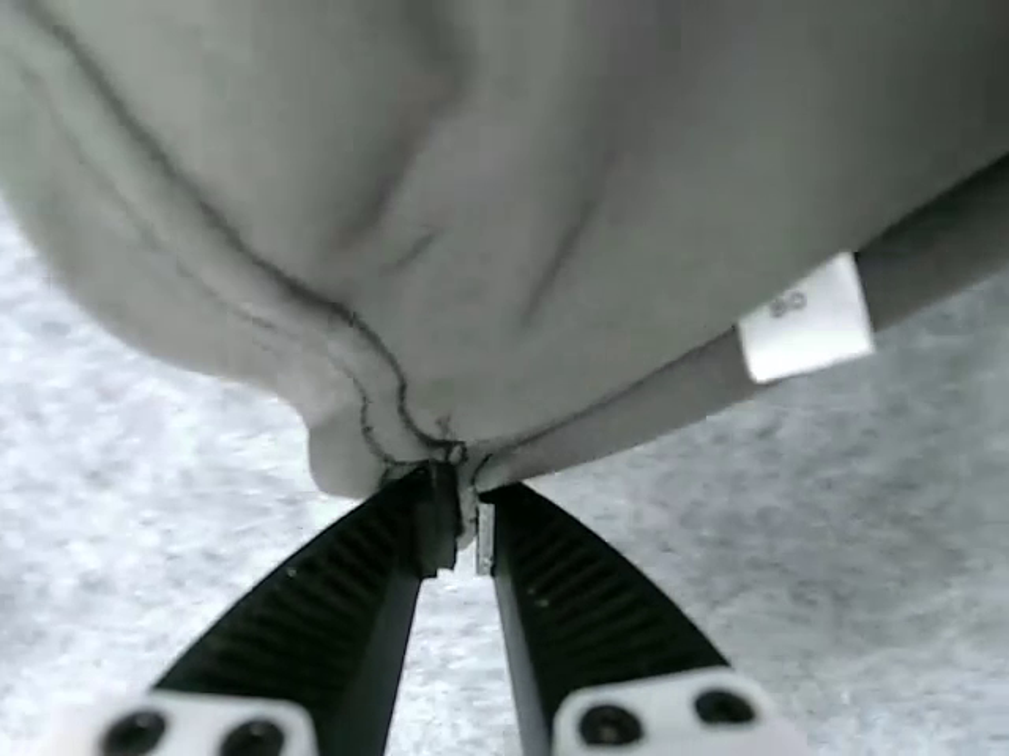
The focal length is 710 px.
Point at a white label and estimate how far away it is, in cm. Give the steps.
Position in the image: (804, 320)
Edge pixels: (793, 288), (815, 368)
Size in the image = √((815 − 793)² + (368 − 288)²) = 83 px
Physical size ≈ 1.2 cm
Distance from the camera = focal length × physical size / size in the image = 710 × 1.2 / 83 = 10.3 cm
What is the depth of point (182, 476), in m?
0.13
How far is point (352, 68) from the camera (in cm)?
9.1
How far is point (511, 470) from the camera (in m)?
0.12
